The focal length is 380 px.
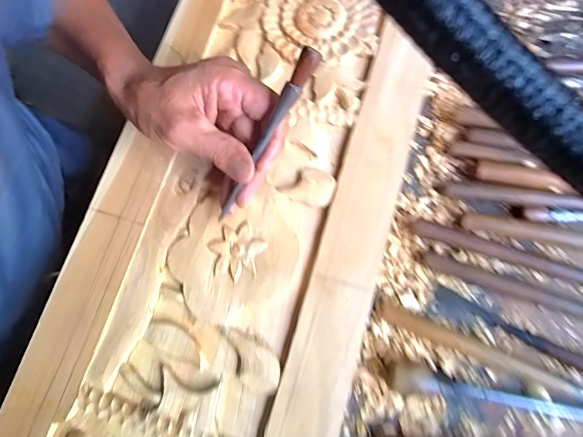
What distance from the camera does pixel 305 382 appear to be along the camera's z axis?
0.930 feet

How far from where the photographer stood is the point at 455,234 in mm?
342

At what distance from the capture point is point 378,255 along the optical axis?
311 millimetres

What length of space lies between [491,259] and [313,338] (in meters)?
0.181

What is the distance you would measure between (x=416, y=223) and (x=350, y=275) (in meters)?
0.091

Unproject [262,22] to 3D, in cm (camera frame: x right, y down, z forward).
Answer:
(-2.8, -19.2, 37.5)

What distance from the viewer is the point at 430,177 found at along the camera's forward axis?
37.7 centimetres

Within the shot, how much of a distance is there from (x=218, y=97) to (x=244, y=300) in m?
0.156

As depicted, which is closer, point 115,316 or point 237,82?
point 237,82

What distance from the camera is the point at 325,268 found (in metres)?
0.307

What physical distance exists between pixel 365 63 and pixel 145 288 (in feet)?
0.917

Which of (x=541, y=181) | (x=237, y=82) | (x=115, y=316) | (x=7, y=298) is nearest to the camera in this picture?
(x=237, y=82)

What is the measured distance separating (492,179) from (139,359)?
348mm

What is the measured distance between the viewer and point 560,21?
1.330 ft

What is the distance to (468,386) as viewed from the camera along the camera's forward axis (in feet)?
1.033

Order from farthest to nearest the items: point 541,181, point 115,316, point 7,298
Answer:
1. point 7,298
2. point 541,181
3. point 115,316

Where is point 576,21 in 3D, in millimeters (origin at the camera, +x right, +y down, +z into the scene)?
(300, -207, 403)

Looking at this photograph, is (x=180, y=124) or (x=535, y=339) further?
(x=535, y=339)

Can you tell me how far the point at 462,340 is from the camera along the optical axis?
1.045 feet

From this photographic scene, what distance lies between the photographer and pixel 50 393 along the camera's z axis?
0.299 m

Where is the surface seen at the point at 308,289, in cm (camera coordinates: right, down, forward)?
(1.3, 5.5, 30.0)

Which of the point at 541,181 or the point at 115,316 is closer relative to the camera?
the point at 115,316

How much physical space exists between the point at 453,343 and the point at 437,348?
0.057 feet
